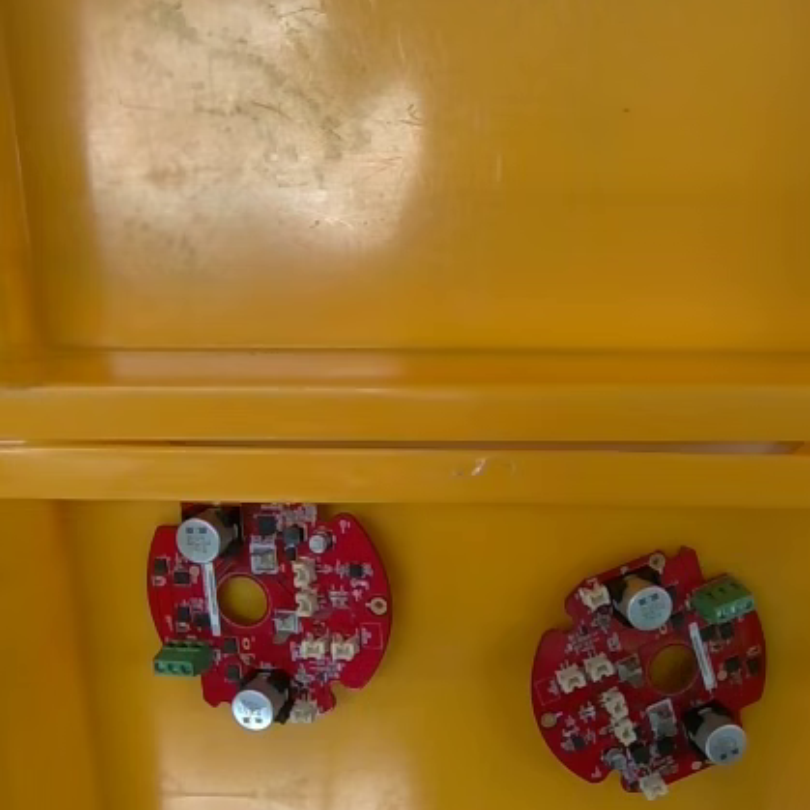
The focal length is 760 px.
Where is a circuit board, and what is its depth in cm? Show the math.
Location: (598, 696)
Opposite edges: (538, 720), (761, 632)
Size in the image = √((761 - 538)² + (720 - 632)²) = 240 px
True size ≈ 9.0 cm
Distance = focal length × true size / size in the image = 760 × 9.0 / 240 = 28.5 cm
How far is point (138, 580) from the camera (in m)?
0.278
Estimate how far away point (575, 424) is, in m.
0.199
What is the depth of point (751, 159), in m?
0.242
